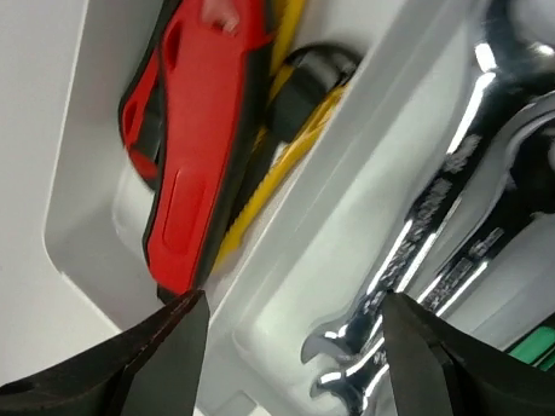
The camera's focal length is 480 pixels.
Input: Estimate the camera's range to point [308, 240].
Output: 20 cm, roughly.
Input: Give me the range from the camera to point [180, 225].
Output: Somewhere near 20 cm.
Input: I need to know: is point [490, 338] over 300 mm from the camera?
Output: No
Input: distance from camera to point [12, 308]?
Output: It's 38 cm away.
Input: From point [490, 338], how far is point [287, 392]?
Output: I'd say 11 cm.
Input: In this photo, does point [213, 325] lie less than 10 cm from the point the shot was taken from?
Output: No
